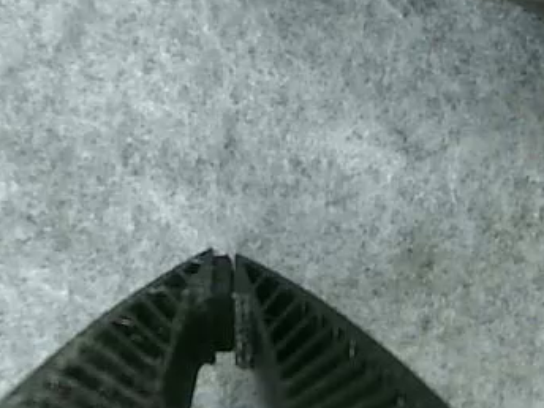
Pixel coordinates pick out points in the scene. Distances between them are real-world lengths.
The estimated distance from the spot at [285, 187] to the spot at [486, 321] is 4.7 centimeters.
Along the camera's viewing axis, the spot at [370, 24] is 13.8 centimeters out.
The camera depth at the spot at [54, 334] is 13.4 centimeters.
